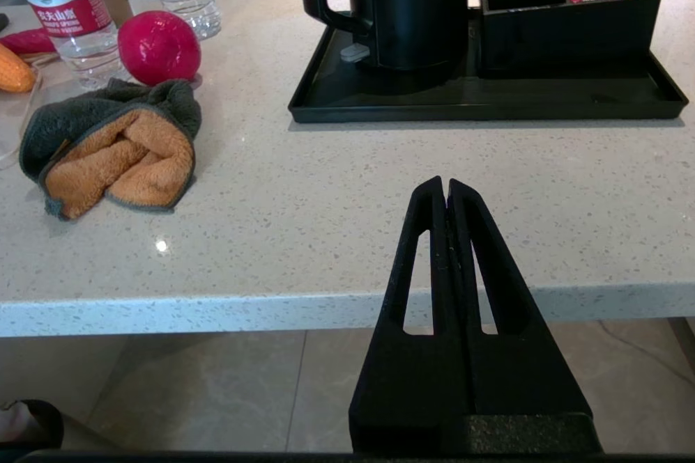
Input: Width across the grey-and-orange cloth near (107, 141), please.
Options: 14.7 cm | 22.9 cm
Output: 14.7 cm
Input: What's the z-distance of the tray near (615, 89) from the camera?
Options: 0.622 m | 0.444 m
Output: 0.444 m
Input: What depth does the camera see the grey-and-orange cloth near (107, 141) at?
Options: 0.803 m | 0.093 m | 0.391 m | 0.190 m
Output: 0.391 m
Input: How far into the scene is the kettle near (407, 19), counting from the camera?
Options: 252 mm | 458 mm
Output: 458 mm
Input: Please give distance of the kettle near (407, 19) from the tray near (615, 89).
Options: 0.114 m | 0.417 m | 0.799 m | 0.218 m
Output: 0.218 m
